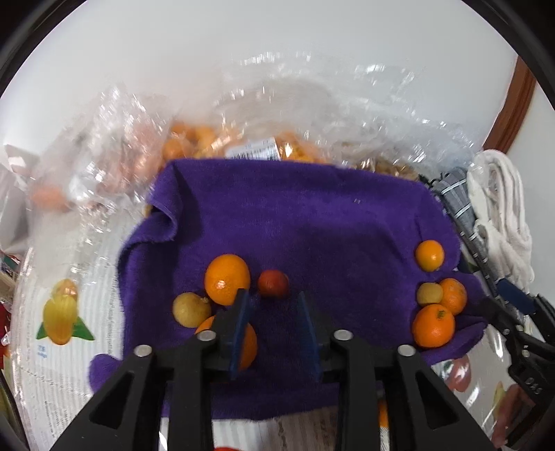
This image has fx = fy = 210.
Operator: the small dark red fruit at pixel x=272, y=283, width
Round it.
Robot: 2 centimeters.
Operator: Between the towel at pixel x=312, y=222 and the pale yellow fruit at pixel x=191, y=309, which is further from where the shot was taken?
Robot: The towel.
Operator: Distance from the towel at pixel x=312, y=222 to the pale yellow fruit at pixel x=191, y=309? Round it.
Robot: 14 centimeters.
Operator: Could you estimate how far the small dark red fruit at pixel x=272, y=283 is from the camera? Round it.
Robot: 14 centimeters.
